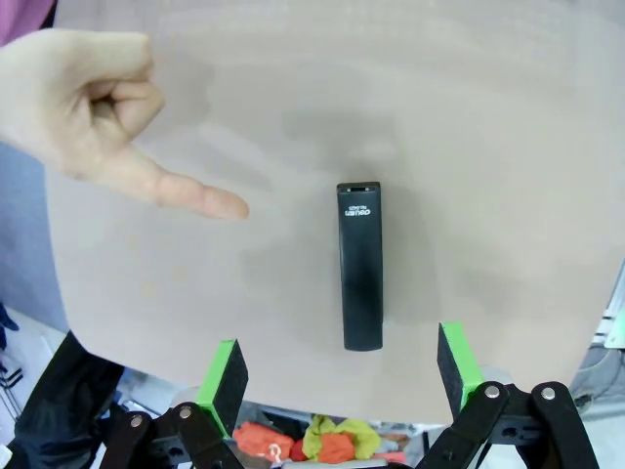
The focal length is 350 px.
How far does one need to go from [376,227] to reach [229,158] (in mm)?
130

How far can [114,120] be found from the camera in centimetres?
16.5

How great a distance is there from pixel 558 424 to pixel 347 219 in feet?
0.603

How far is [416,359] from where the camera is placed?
0.307m

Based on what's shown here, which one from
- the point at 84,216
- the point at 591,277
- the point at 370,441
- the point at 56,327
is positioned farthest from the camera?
the point at 56,327

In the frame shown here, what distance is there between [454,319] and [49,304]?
2155 millimetres

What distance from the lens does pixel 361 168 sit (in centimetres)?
26.3

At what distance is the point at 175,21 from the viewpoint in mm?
244

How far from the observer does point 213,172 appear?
0.919 ft

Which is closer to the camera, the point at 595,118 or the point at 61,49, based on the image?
the point at 61,49

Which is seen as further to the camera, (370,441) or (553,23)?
(370,441)

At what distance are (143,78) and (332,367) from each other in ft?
0.935

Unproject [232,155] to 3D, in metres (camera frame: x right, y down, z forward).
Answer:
(-0.064, -0.067, 0.274)

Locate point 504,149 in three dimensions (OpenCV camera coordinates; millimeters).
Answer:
(148, -70, 241)

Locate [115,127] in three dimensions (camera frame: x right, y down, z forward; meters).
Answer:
(-0.105, -0.060, 0.162)

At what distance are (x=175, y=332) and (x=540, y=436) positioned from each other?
33.7 cm

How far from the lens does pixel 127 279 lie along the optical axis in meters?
0.328

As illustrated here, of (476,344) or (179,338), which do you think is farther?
(179,338)

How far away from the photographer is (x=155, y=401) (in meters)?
1.766

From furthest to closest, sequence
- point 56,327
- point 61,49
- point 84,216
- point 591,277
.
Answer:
1. point 56,327
2. point 84,216
3. point 591,277
4. point 61,49

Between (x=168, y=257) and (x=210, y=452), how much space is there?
259mm

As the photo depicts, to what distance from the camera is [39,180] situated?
1.386m

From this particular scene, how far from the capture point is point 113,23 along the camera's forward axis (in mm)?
249
